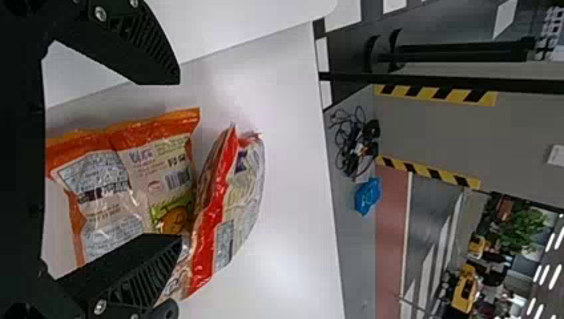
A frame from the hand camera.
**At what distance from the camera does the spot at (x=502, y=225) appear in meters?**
about 9.31 m

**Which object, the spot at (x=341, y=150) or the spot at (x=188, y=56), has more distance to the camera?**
the spot at (x=341, y=150)

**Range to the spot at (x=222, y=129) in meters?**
about 0.40 m

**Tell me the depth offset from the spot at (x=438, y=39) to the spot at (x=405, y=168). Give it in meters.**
about -0.73 m

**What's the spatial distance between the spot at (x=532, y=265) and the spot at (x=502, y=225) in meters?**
about 1.64 m

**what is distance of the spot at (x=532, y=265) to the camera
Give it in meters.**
about 9.33 m

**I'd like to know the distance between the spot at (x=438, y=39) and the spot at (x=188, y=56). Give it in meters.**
about 3.47 m

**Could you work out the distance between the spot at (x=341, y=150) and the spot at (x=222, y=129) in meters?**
about 1.73 m

